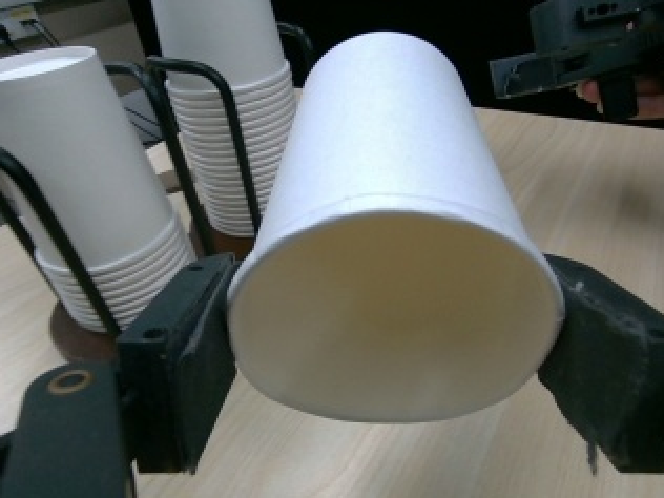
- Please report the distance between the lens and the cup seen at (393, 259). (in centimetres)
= 6.8
